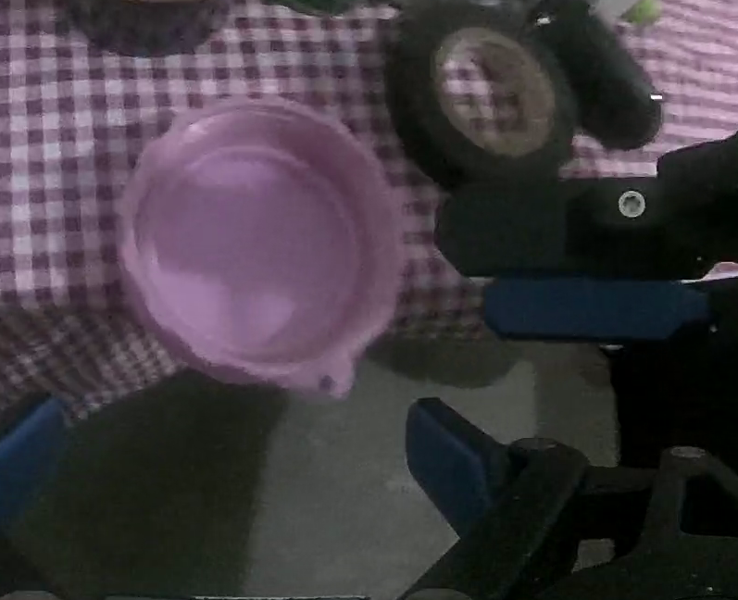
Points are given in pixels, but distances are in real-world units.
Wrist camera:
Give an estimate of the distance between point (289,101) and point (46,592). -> About 0.133 metres
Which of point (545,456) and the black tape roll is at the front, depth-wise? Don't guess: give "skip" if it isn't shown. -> Point (545,456)
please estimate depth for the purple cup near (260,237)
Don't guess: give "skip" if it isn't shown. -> About 0.168 metres
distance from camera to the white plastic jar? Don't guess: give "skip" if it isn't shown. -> skip
